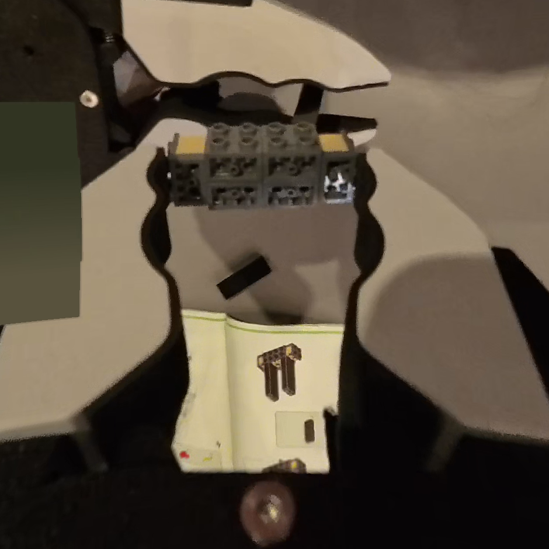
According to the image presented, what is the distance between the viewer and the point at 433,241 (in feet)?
0.309

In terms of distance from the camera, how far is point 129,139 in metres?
0.166

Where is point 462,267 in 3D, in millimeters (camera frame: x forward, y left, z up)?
(89, -35, 3)

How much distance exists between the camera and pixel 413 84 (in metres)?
0.317

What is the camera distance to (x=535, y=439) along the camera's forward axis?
0.067 m

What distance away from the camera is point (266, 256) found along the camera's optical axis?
396mm

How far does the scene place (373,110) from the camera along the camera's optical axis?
13.08 inches

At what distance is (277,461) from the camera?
1.408 feet

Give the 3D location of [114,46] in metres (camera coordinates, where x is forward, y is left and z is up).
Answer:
(0.140, 0.052, 0.075)

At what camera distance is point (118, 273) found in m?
0.086

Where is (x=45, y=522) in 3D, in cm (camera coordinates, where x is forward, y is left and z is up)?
(5.4, 2.4, -2.5)

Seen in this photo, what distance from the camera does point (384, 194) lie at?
0.106 meters

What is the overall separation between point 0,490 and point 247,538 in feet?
0.097
